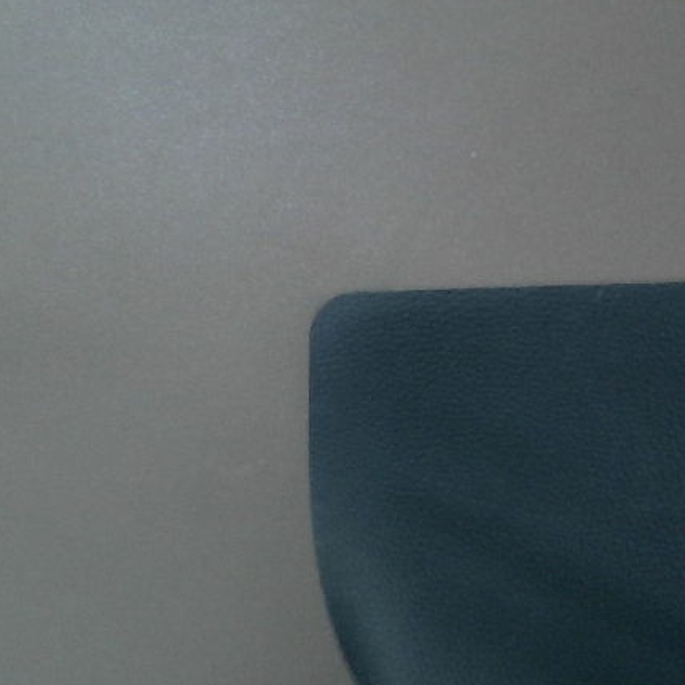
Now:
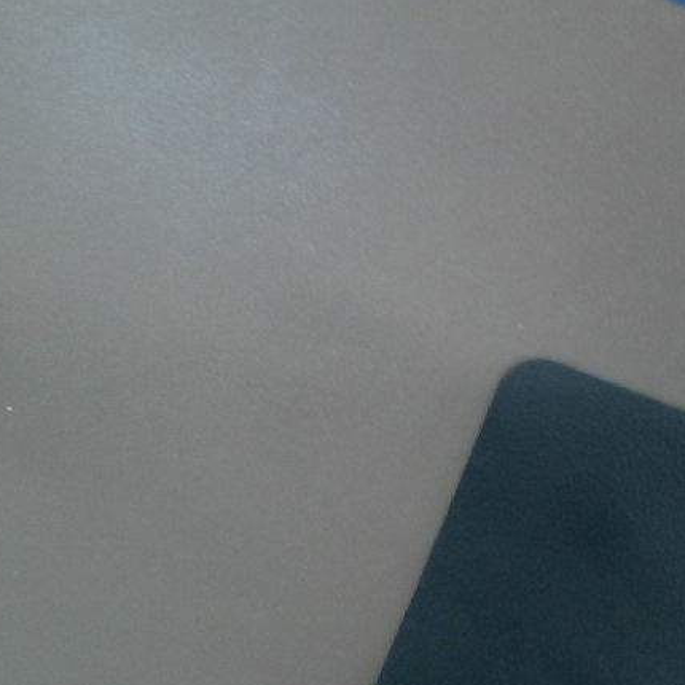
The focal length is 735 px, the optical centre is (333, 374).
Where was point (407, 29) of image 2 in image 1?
out of view
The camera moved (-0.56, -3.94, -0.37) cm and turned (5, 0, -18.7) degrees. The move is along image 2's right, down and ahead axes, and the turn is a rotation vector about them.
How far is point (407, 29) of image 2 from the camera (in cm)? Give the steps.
In image 1: out of view, so can't triangulate
Estimated depth ≈ 21.2 cm
